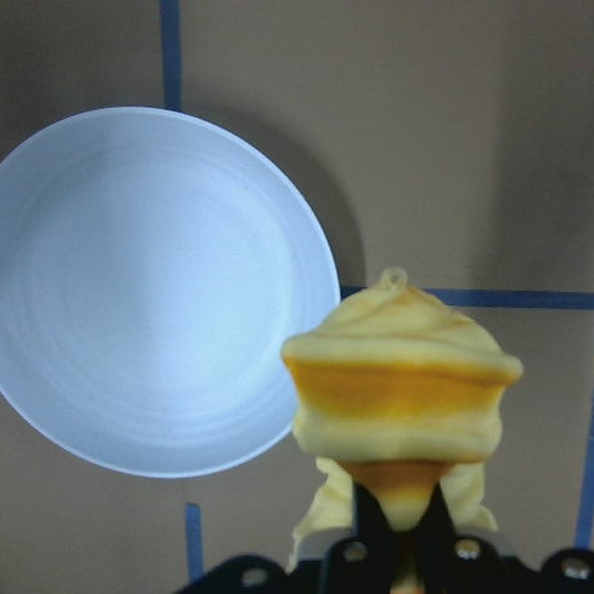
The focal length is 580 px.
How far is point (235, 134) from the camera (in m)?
0.31
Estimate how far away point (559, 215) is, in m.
0.31
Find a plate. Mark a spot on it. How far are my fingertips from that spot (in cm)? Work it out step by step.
Where the fingertips would meet: at (393, 504), depth: about 16.0 cm
Plate: at (144, 260), depth: about 32.2 cm
Forward = object depth - fingertip depth = 32.2 - 16.0 = 16.2 cm
Right of the fingertips: about -12.8 cm
Down from the fingertips: about -7.8 cm
Total distance = sqrt(forward^2 + right^2 + down^2) = sqrt(16.2^2 + (-12.8)^2 + (-7.8)^2) = 22.1 cm
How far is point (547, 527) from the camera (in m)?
0.36
